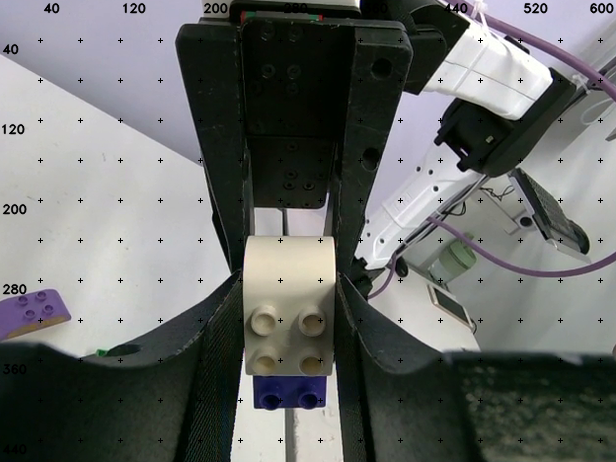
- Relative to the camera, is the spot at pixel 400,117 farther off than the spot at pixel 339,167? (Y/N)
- Y
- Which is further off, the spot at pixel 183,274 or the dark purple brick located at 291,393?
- the spot at pixel 183,274
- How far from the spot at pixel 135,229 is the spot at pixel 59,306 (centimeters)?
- 17.7 cm
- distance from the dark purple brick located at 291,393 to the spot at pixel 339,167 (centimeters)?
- 9.0 cm
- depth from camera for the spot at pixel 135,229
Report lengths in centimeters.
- 54.0 cm
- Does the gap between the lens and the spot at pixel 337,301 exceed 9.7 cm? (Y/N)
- Y
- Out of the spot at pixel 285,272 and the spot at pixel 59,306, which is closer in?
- the spot at pixel 285,272
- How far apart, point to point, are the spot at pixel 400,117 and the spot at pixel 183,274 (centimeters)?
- 52.0 cm
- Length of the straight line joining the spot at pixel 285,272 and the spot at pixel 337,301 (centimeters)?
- 2.1 cm
